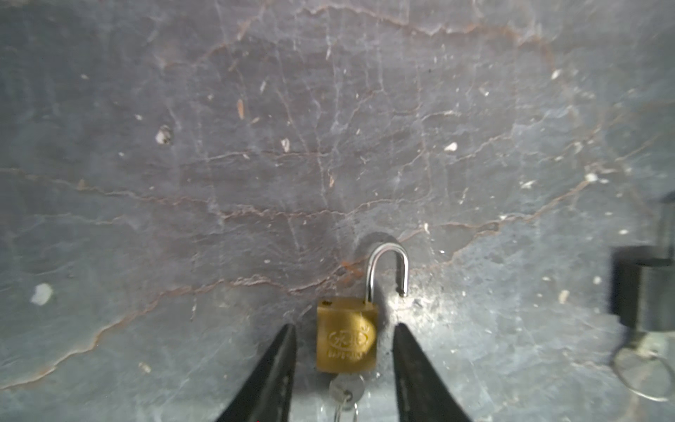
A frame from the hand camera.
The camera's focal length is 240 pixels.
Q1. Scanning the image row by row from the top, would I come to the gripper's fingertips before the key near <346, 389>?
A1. yes

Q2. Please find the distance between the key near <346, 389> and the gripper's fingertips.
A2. 29 mm

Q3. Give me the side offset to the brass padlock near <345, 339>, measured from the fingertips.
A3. 2 mm to the right

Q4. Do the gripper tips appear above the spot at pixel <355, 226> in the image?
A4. no

